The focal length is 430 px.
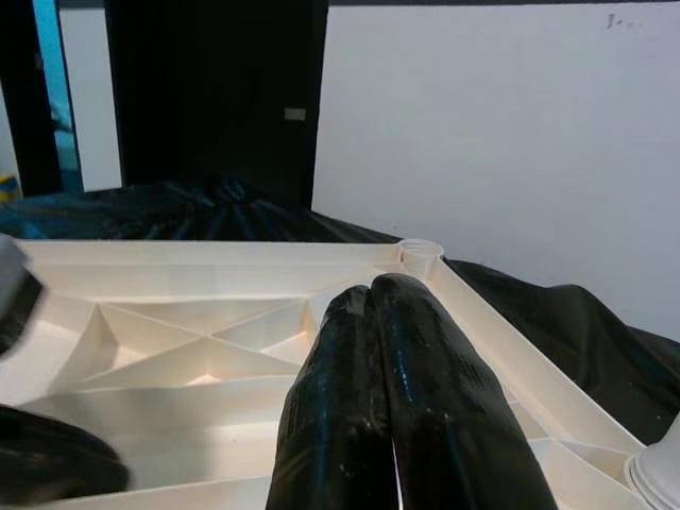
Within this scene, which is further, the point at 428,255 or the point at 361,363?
the point at 428,255

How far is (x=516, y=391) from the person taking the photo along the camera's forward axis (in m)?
0.277

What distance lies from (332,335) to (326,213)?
0.755m

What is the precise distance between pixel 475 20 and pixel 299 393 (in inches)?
26.42

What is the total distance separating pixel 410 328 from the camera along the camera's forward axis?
69 millimetres

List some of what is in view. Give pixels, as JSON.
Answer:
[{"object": "underside", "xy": [214, 339]}]

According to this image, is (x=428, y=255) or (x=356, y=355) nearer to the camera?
(x=356, y=355)

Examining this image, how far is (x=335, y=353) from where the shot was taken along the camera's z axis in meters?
0.068

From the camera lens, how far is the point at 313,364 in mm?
68

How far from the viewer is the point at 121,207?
820mm

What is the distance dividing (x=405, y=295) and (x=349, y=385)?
0.022m

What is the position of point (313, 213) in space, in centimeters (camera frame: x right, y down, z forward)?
(-5.3, -6.7, 81.1)

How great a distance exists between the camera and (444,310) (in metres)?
0.083

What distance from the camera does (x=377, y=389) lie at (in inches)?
2.52

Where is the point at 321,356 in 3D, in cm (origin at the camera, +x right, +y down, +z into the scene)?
(-0.3, 1.7, 6.9)

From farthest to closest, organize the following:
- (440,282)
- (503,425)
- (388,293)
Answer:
(440,282), (388,293), (503,425)

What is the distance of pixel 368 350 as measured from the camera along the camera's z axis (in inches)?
2.75
